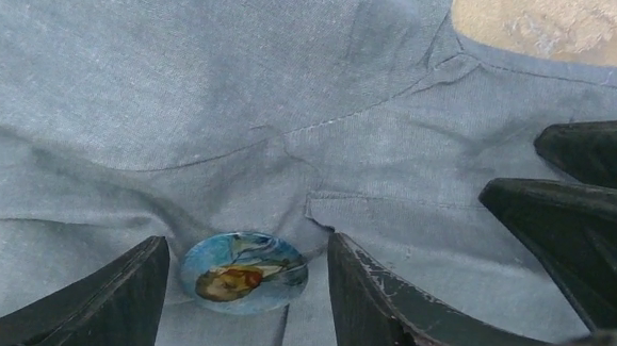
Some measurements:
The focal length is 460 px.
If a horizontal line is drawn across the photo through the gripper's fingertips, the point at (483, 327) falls below it.
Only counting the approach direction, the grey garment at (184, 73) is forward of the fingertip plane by 3 cm.
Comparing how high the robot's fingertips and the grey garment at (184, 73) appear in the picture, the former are lower.
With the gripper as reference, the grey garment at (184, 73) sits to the left.
